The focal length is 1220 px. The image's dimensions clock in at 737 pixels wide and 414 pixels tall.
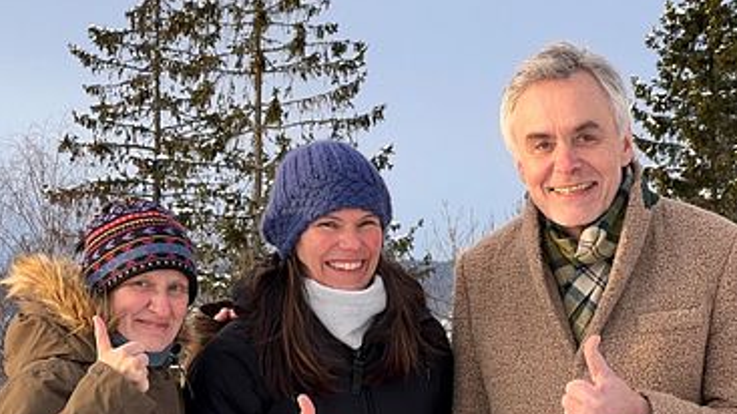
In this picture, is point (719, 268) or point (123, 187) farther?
point (123, 187)

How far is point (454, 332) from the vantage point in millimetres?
2856

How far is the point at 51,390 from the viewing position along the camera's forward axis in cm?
261

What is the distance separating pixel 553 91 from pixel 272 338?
805 mm

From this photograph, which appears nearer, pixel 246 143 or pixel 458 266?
pixel 458 266

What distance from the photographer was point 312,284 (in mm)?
2772

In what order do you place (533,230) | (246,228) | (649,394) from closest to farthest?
(649,394)
(533,230)
(246,228)

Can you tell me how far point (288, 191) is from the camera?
285cm

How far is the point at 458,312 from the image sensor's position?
2868mm

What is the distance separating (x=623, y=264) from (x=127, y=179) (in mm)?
16142

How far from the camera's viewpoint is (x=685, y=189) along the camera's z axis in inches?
699

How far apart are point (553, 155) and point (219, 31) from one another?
47.6 ft

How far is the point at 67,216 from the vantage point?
1881cm

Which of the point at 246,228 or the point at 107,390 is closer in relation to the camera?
the point at 107,390

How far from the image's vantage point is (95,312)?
9.18 feet

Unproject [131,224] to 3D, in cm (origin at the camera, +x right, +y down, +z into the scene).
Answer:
(-56, 4, 284)

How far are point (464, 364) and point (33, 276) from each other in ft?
3.36

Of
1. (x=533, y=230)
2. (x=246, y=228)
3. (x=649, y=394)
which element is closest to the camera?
(x=649, y=394)

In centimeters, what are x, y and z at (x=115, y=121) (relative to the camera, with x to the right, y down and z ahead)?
(-400, -135, 1922)

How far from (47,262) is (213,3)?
14.2 meters

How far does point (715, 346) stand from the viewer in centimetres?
247

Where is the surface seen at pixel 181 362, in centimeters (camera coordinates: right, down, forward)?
(-45, 37, 289)

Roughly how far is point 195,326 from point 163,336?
16 centimetres
